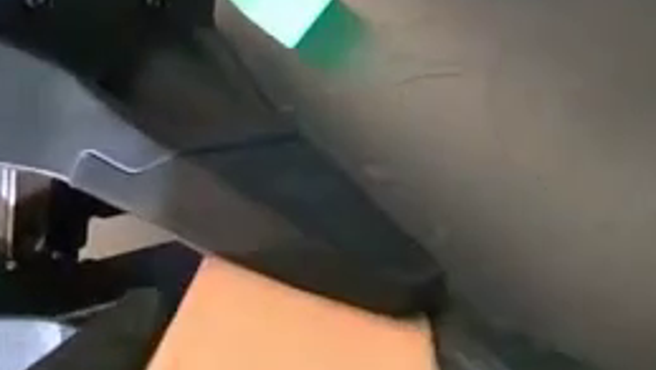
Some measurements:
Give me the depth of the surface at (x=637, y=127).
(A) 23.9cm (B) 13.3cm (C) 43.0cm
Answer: (A)
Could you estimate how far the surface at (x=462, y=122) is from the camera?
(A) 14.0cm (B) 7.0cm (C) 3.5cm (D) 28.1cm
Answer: (D)
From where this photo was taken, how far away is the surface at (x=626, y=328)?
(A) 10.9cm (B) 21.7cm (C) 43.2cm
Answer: (B)
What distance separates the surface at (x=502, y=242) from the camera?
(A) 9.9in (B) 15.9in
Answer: (A)
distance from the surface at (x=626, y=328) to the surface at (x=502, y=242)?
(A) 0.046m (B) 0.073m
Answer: (A)
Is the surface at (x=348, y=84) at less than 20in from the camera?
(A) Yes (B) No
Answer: (A)
